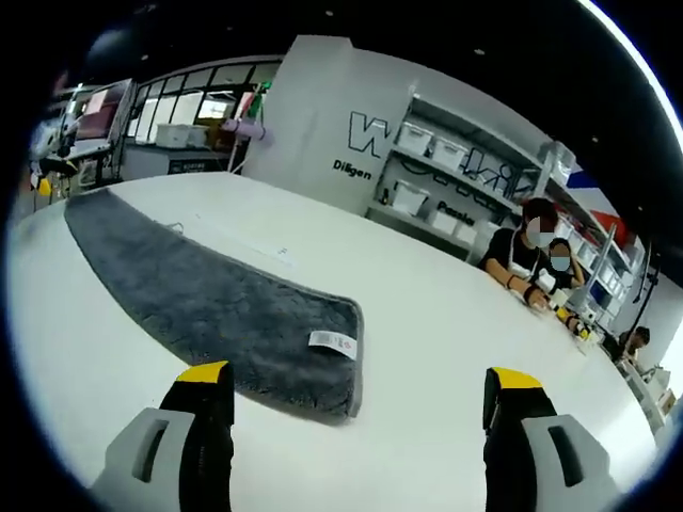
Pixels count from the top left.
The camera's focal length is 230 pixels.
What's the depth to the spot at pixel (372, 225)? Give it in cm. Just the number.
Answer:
87.4
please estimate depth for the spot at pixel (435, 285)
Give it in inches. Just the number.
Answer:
20.7
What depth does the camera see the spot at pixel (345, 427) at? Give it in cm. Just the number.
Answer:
15.5
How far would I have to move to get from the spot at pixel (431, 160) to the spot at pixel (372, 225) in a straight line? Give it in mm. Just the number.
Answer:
1252
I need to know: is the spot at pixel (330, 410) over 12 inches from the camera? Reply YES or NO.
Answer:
NO
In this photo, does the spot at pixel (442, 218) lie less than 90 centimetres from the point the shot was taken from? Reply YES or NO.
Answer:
NO
